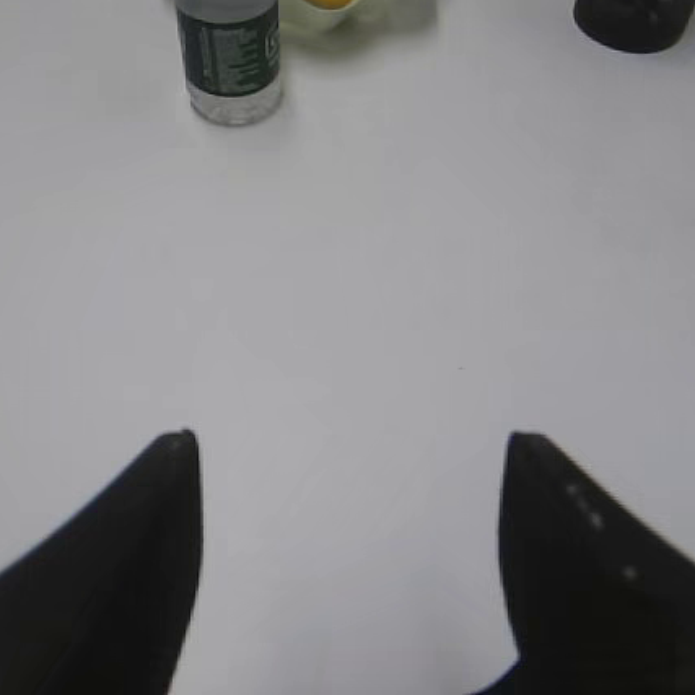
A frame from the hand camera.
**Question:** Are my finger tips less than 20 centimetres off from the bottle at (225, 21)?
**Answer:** nope

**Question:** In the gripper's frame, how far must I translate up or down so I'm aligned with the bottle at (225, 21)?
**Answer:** up: 4.5 centimetres

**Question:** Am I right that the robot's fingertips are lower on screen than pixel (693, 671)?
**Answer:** nope

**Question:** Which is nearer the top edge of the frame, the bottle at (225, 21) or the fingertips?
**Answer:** the bottle at (225, 21)

